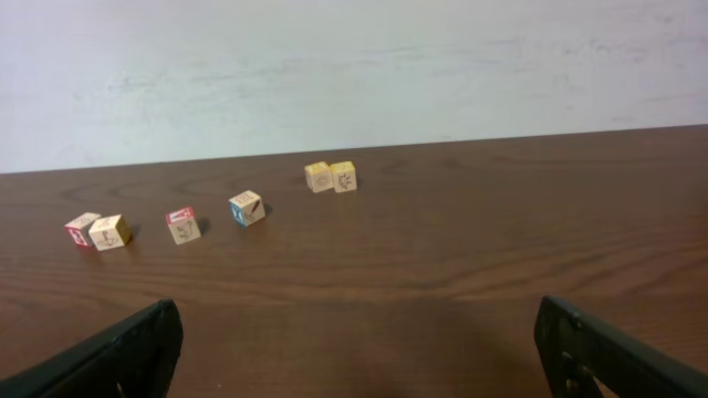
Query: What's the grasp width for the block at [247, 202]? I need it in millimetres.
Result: 37 millimetres
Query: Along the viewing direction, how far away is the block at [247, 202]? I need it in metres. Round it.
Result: 0.43 metres
